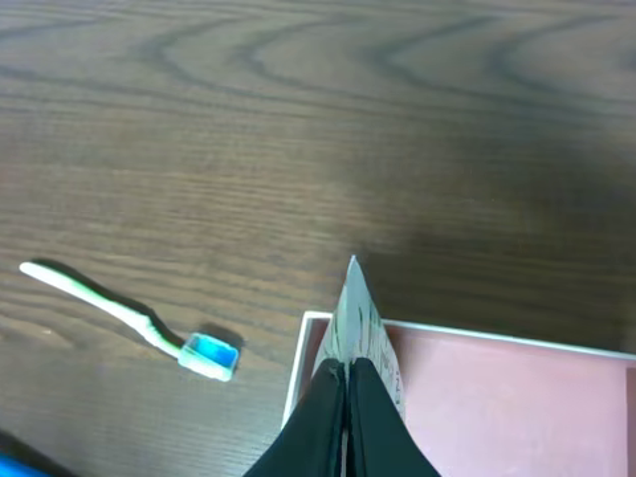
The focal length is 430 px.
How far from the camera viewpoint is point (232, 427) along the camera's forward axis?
0.289 m

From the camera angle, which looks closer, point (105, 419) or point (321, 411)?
point (321, 411)

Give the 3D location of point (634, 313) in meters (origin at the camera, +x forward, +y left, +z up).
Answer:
(0.263, -0.203, -0.048)

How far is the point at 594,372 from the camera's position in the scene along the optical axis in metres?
0.256

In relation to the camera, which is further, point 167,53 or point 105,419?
point 167,53

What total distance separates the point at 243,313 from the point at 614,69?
0.328 m

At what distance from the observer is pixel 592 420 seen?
250 mm

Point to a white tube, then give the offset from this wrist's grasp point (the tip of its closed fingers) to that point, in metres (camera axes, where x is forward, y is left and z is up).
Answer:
(357, 312), offset (-0.001, -0.003, 0.018)

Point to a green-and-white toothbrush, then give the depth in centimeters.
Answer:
(122,316), 31.4 centimeters

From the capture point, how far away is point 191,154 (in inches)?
13.74

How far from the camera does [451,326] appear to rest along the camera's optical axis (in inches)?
11.05

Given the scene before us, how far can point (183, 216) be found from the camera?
33.6 centimetres

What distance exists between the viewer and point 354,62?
0.345m

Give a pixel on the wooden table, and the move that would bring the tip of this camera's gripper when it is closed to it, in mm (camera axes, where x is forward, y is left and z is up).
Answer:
(455, 133), offset (221, -97, 113)

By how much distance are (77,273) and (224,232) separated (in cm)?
11.9

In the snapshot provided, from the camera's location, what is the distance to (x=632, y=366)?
0.245 m

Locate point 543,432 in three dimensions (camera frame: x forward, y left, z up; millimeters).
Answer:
(254, -138, -119)

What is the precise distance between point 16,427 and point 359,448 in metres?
0.349

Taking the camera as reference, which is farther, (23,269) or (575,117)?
(23,269)

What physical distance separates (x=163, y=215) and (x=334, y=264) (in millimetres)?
140
